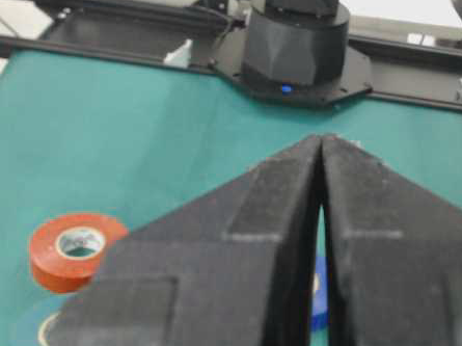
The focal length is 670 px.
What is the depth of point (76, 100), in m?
0.69
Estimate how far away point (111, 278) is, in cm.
7.9
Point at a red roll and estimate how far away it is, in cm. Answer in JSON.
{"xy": [68, 247], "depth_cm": 50.0}
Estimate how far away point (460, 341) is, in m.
0.07
